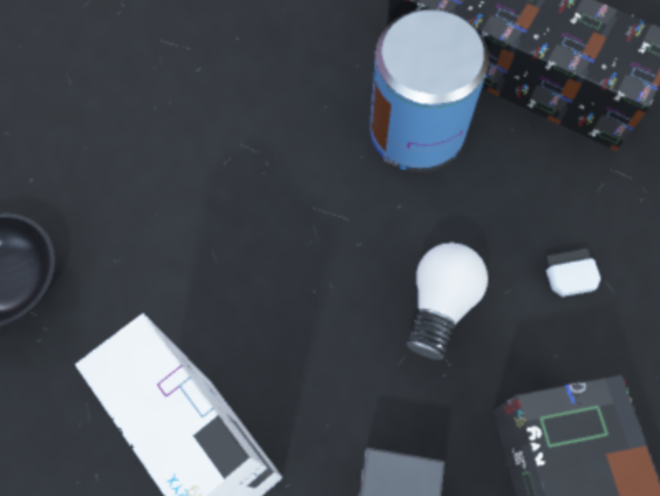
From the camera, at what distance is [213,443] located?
311mm

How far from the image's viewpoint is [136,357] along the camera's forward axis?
32.4cm

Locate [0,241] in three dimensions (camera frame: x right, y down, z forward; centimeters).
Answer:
(-24.7, -0.5, 53.4)

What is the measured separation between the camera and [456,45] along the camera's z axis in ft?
1.531

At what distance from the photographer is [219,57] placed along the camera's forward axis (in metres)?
0.596

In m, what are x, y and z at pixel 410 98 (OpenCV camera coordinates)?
(0.052, -0.096, 0.458)

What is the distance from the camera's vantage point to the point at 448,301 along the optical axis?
48.0 centimetres

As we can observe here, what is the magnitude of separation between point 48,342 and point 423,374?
0.267 metres

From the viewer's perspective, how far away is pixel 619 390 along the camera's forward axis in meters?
0.430

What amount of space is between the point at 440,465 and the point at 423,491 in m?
0.018

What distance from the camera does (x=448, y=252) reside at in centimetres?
48.7

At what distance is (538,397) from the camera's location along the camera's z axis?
0.429 m

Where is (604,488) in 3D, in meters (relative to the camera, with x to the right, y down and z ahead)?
(0.153, 0.134, 0.412)

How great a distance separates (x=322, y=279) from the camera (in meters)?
0.529

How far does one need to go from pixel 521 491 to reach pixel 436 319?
118mm

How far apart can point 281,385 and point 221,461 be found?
0.195 m
